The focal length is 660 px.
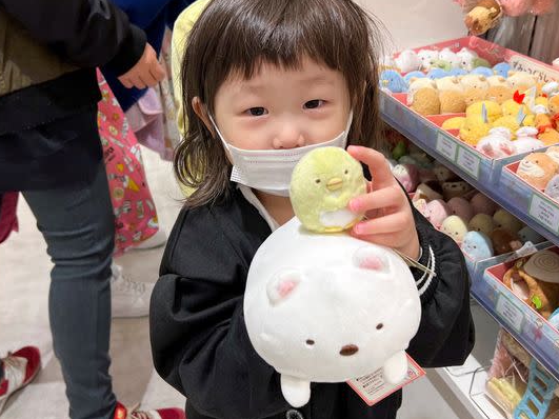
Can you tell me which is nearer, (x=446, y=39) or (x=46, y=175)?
(x=46, y=175)

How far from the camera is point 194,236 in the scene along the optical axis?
78 cm

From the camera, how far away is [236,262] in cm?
76

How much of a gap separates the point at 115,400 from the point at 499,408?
35.5 inches

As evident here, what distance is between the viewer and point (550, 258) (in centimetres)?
120

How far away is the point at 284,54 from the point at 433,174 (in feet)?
3.34

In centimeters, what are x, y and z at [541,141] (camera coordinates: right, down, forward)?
(50, -13, 124)

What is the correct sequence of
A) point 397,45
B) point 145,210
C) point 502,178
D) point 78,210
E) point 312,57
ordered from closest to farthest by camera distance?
point 312,57 → point 502,178 → point 78,210 → point 397,45 → point 145,210

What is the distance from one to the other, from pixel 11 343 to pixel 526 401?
151 centimetres

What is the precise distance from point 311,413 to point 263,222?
0.79 feet

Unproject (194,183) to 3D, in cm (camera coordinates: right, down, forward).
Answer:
(-12, -4, 89)

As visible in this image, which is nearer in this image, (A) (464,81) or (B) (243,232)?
(B) (243,232)

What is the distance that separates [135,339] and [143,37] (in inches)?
43.6

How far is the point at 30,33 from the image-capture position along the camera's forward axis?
42.7 inches

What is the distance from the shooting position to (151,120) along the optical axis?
1.98 m

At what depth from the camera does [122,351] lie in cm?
200

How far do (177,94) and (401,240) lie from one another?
716 millimetres

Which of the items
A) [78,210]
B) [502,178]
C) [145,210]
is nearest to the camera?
[502,178]

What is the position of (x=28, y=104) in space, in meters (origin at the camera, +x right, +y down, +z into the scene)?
(-0.44, -0.18, 1.13)

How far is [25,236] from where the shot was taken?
2.57 m

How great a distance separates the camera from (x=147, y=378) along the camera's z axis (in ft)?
6.23

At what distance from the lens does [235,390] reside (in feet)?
2.37

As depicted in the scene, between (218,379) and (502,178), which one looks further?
(502,178)
